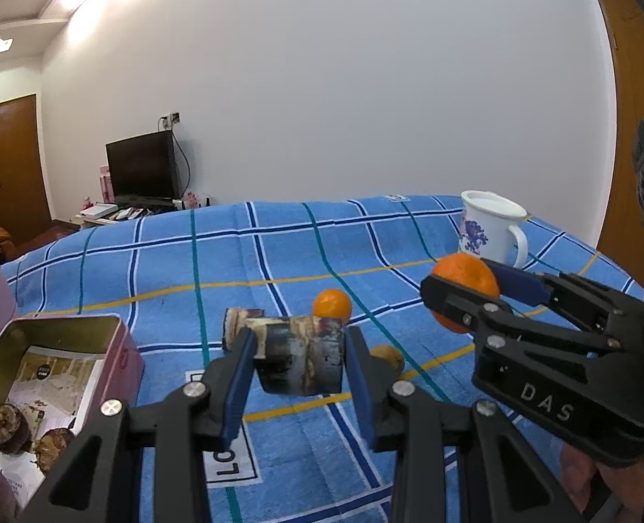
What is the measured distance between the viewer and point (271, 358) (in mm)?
108

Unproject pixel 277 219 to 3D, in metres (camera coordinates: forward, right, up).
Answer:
(0.360, -0.058, 0.054)

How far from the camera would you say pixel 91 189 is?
202.8cm

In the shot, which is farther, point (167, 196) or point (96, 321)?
point (167, 196)

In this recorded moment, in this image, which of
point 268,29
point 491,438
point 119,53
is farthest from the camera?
point 119,53

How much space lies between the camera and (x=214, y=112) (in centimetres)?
136.5

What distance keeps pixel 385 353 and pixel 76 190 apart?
342.8cm

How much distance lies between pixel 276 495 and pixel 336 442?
1.96 inches

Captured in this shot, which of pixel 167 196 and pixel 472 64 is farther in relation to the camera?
pixel 167 196

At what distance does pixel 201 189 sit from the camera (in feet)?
5.26

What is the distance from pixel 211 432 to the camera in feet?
0.20

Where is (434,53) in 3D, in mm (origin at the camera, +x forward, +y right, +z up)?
(923, 514, 905)

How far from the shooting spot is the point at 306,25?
102.4cm

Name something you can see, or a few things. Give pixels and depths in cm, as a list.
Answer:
- open metal tin (75, 331): 16.7 cm

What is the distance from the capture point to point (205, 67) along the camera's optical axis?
1254mm

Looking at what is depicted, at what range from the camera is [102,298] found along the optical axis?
0.25 meters

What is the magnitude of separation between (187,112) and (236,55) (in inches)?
18.61

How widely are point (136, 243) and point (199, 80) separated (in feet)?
5.00
